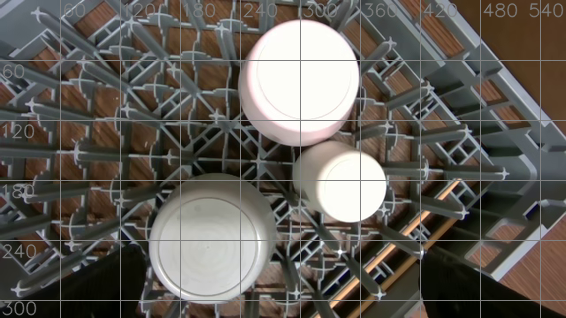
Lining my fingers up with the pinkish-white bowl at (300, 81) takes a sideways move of 0.014 meters to the right.
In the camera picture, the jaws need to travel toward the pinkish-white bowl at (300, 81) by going up.
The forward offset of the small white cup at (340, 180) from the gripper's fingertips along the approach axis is 0.123 meters.
